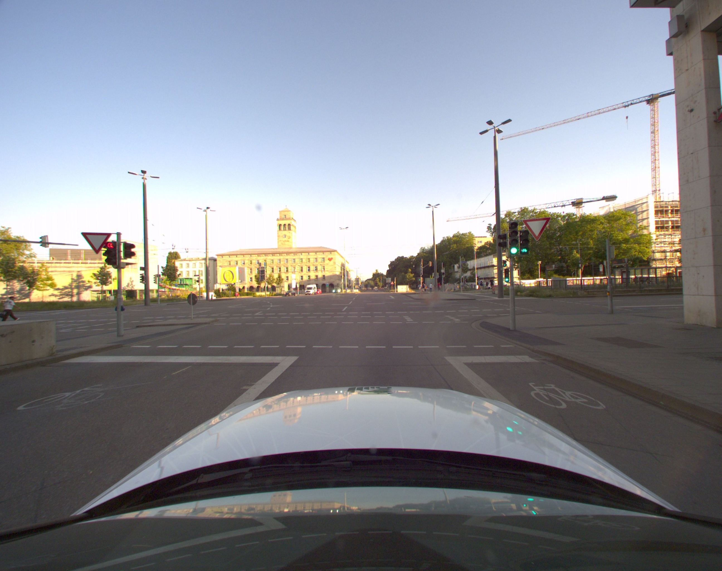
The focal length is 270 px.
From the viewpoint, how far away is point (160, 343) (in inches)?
307

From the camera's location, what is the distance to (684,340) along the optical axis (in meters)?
6.84

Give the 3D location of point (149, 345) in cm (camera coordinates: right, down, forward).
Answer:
(-618, 172, 771)

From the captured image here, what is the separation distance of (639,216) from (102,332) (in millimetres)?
101582

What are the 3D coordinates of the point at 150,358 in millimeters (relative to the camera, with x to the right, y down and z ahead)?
(-4840, 1666, 6073)

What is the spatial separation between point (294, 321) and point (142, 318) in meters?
12.4

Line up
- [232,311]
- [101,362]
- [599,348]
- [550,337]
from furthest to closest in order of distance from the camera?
[232,311], [550,337], [599,348], [101,362]

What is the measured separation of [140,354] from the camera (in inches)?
259

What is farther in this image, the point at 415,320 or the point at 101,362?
the point at 415,320

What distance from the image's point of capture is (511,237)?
8943 millimetres

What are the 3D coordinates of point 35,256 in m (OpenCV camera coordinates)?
(-91.53, -7.48, 74.87)

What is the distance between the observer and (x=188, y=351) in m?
6.80

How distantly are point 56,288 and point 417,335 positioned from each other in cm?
7819

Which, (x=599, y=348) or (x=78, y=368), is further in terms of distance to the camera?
(x=599, y=348)

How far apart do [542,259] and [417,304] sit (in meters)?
68.9

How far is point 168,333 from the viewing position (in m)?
9.85

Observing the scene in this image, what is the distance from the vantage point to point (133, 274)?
6176 centimetres

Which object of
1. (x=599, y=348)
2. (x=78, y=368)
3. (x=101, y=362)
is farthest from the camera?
(x=599, y=348)

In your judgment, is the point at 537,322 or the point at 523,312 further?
the point at 523,312

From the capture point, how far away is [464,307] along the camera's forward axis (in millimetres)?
17387

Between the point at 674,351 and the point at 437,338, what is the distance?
5145 mm

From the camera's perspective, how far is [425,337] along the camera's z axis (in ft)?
27.4

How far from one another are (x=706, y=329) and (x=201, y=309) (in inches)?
1135
